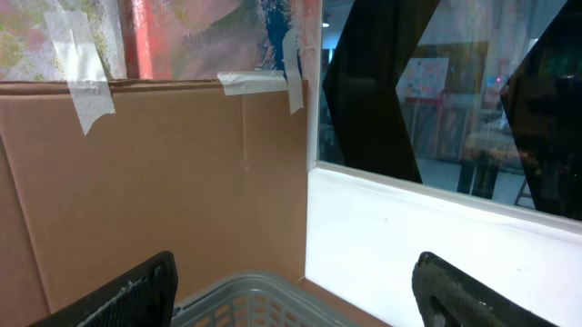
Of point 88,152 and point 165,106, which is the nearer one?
point 88,152

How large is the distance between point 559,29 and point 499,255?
0.41 metres

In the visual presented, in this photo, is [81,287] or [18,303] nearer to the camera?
[18,303]

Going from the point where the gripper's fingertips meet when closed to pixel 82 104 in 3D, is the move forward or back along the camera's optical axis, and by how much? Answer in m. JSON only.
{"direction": "forward", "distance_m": 0.313}

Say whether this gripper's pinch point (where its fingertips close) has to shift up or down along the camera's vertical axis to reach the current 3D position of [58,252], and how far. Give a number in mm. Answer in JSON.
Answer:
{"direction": "down", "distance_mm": 94}

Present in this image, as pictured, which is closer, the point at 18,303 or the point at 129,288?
the point at 129,288

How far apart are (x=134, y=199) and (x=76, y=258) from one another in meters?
0.11

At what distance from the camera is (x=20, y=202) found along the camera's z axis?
0.38 meters

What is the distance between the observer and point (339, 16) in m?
0.73

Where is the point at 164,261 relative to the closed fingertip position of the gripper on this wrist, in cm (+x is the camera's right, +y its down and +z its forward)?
(-4.0, -0.3, -0.2)

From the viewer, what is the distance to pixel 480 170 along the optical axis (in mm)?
589

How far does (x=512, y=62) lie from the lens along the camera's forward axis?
1.714ft

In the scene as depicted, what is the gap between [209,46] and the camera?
543 mm

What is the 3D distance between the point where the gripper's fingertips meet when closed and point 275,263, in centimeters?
75.0

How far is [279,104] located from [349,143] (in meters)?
0.22

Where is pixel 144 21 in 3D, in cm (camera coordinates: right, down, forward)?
(-23.1, -22.1, 45.4)

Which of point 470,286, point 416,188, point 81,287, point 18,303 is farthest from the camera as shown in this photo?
point 416,188

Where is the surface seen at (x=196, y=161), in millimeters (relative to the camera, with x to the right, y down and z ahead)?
(-183, -5, 561)

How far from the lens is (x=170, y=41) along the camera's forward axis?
49.0 centimetres

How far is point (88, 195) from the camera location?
43.5 centimetres

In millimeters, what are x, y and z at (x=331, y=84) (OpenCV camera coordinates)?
(102, -210, 786)

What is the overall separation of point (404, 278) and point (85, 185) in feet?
2.23

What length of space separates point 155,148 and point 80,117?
0.12m

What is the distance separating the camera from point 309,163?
83.5 centimetres

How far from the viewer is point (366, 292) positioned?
781mm

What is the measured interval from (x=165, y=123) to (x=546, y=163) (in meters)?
0.67

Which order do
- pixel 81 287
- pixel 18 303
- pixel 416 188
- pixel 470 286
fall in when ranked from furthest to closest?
pixel 416 188 > pixel 81 287 > pixel 18 303 > pixel 470 286
